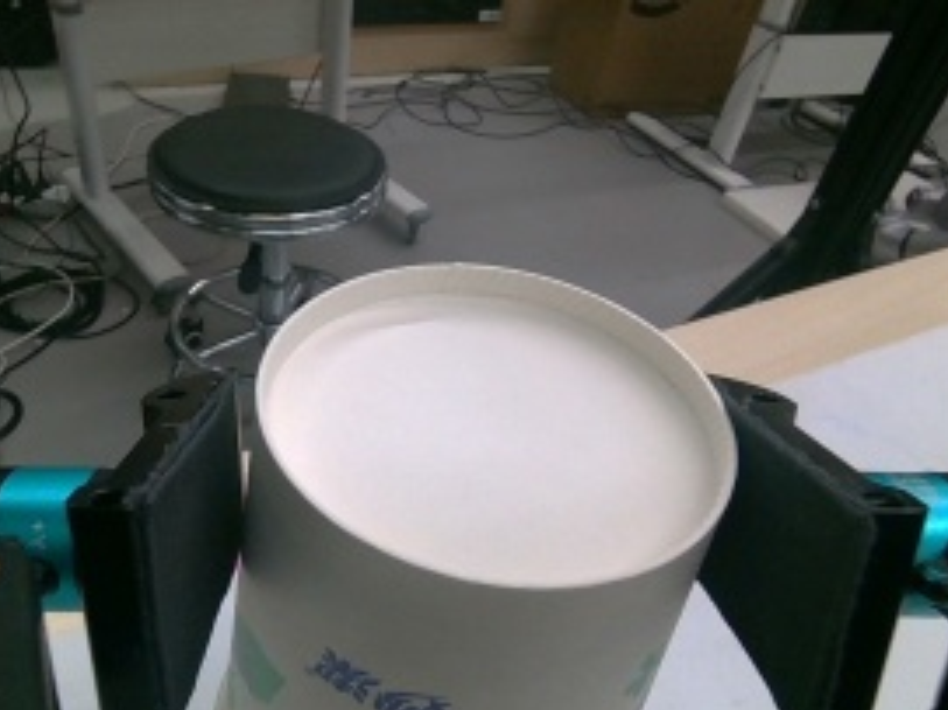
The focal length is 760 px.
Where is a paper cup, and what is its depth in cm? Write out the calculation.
Position in the image: (491, 456)
Endpoints: (245, 538), (686, 590)
Size in the image = √((686 - 245)² + (590 - 538)²) = 444 px
Real size ≈ 4.5 cm
Distance = focal length × real size / size in the image = 760 × 4.5 / 444 = 7.7 cm
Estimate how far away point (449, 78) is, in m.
2.476
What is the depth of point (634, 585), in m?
0.065
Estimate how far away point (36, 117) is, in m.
1.997
